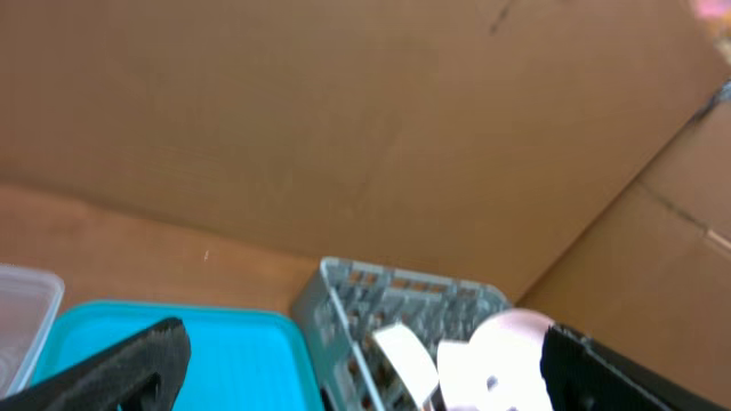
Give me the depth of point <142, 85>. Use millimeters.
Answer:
Estimated at 506 millimeters.
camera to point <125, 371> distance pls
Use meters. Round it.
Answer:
0.07 meters or so.
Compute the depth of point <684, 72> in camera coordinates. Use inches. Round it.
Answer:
I'd say 30 inches.
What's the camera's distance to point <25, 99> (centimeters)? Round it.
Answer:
Maybe 48 centimeters.
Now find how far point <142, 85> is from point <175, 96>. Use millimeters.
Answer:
~42 millimeters
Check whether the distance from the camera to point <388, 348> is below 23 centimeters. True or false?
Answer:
False
